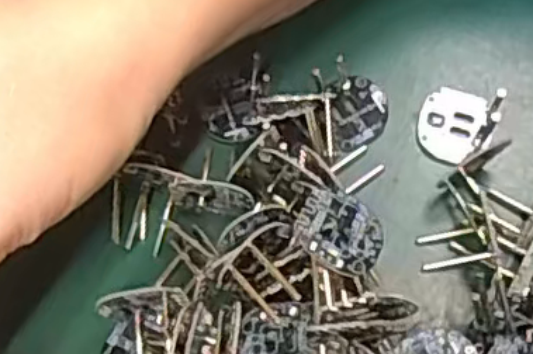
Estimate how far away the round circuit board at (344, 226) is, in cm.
21.5
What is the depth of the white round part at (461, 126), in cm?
25.3
